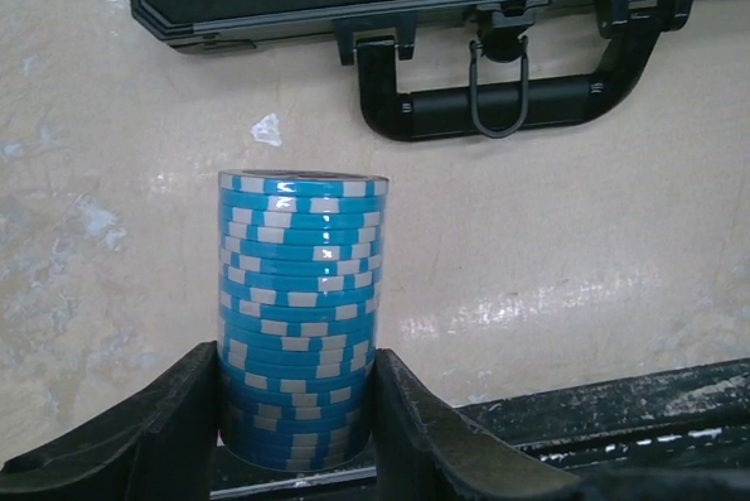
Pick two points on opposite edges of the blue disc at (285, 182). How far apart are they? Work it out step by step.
True size: about 3.7 cm
Opposite edges: (219, 180), (387, 187)
Apparent size = sqrt((387 - 219)^2 + (187 - 180)^2) = 168 px
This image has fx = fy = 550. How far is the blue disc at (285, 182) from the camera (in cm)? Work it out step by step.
Distance = focal length * true size / apparent size = 550 * 3.7 / 168 = 12.1 cm
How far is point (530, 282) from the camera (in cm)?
31.4
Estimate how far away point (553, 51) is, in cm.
28.8
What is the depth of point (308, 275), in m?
0.116
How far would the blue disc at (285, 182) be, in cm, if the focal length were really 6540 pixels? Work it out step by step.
Distance = focal length * true size / apparent size = 6540 * 3.7 / 168 = 144.0 cm
